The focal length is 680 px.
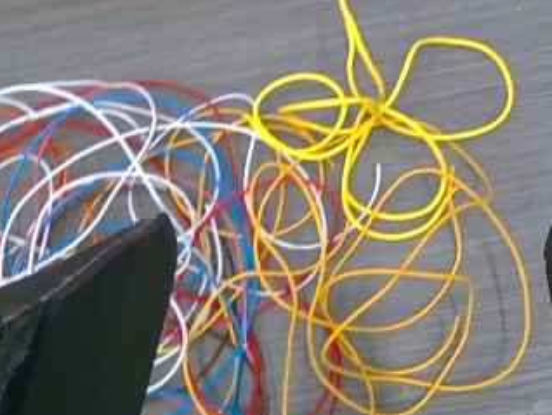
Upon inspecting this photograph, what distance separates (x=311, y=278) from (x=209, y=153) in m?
0.089

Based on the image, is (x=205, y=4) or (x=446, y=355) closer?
(x=446, y=355)

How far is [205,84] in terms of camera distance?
1.302ft

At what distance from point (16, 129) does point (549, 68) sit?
0.306m

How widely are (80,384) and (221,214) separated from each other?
10.02 inches

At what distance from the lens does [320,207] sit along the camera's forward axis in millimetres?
353

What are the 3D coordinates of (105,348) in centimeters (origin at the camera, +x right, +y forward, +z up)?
(-2.8, 12.0, -2.3)

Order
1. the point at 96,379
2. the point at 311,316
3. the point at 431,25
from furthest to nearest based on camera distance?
the point at 431,25 → the point at 311,316 → the point at 96,379

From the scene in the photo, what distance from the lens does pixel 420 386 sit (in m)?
0.325

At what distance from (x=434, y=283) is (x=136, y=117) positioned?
193 mm

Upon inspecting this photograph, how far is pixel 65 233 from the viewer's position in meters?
0.384

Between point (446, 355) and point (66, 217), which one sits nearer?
point (446, 355)

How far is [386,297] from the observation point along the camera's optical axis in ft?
1.116

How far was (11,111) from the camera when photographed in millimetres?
418

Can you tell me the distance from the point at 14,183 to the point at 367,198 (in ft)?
0.650

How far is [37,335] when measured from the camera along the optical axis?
0.320 feet

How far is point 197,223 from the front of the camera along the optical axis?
1.177 ft

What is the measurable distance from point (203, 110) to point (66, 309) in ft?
0.966

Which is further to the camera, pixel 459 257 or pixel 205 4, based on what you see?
pixel 205 4

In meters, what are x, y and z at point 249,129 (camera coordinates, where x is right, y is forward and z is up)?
(-0.014, 0.378, 0.043)

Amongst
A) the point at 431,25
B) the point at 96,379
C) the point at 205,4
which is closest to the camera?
the point at 96,379

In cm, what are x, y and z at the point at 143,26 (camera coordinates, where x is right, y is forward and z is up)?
(-7.9, 41.7, 10.9)

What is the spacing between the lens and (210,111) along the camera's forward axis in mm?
390
